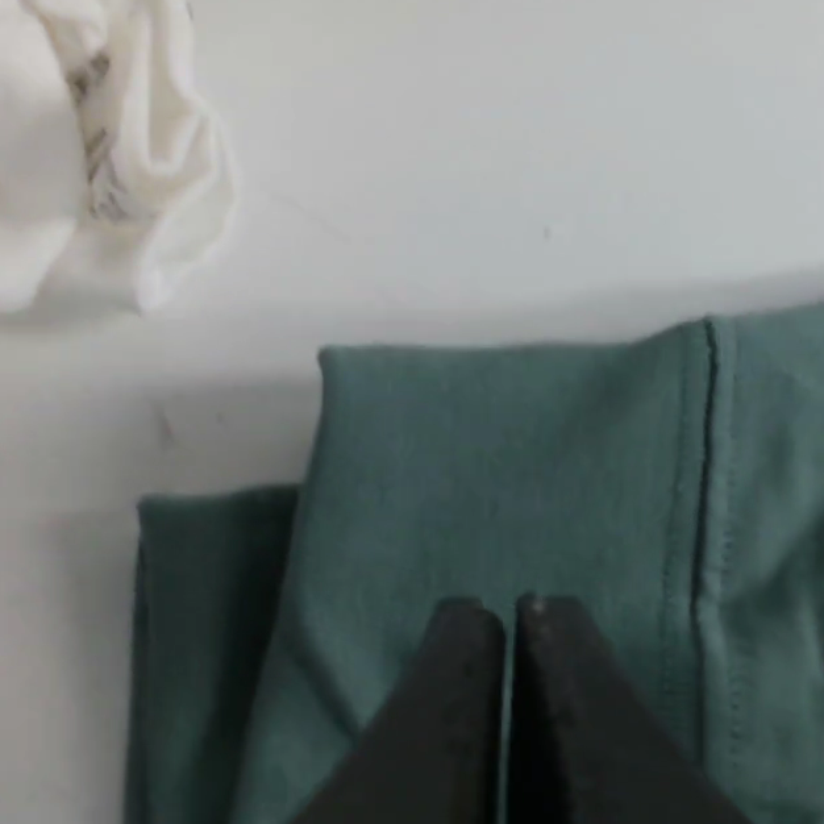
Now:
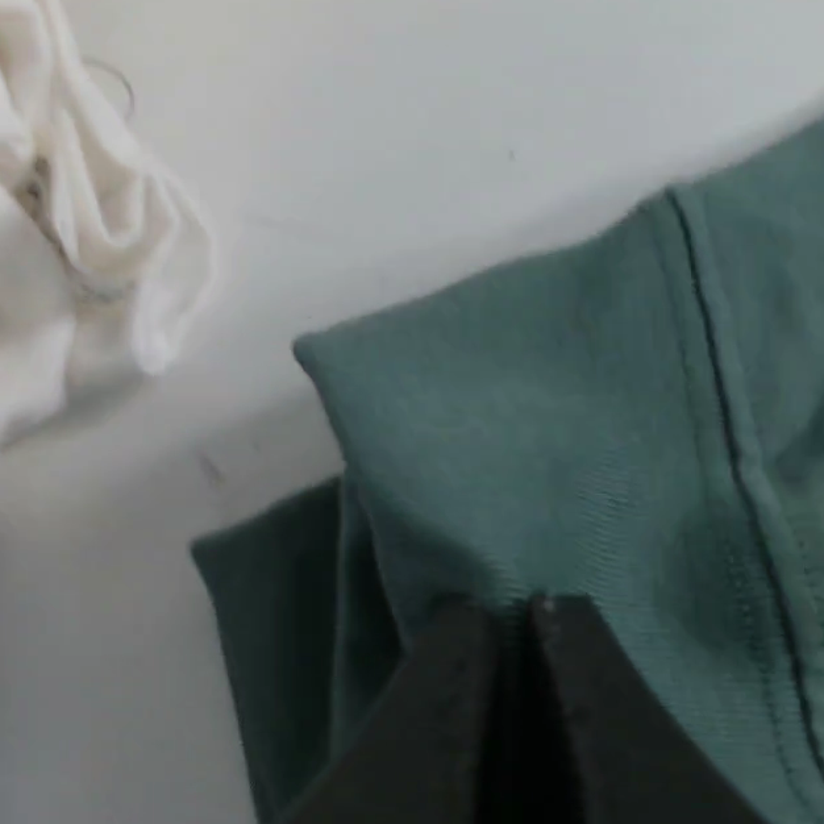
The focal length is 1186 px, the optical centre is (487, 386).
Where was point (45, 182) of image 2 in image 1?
[99, 79]
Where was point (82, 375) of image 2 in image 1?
[65, 283]
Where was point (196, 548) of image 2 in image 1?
[145, 505]
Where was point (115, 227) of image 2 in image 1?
[157, 152]
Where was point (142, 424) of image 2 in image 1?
[104, 355]
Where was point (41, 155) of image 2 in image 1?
[106, 53]
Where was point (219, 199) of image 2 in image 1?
[249, 161]
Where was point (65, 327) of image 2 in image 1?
[64, 228]
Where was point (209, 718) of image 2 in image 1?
[90, 681]
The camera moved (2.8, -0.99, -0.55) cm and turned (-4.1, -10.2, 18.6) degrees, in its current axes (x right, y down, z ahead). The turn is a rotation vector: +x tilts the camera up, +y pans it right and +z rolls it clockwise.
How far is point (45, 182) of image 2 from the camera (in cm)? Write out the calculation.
Same point in image 1: (99, 79)
Lens distortion: small
With the camera's turn undone = (99, 79) rotated by (4.1, 10.2, -18.6) degrees = (227, 108)
Shift in x = 227 - 45 = 182 px
Pixels from centre = 227 - 487 = -260 px
Depth = (focal length * move right - pixels from centre * move ahead) / shift = (1186 * 2.8 - (-260) * (-0.55)) / 182 = (3320.8 - 143) / 182 = 3177.8 / 182 = 17.5 cm
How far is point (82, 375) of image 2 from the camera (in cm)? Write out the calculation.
Same point in image 1: (65, 283)
Lens distortion: small
With the camera's turn undone = (65, 283) rotated by (4.1, 10.2, -18.6) degrees = (263, 307)
Shift in x = 263 - 82 = 181 px
Pixels from centre = 263 - 487 = -224 px
Depth = (focal length * move right - pixels from centre * move ahead) / shift = (1186 * 2.8 - (-224) * (-0.55)) / 181 = (3320.8 - 123.2) / 181 = 3197.6 / 181 = 17.7 cm
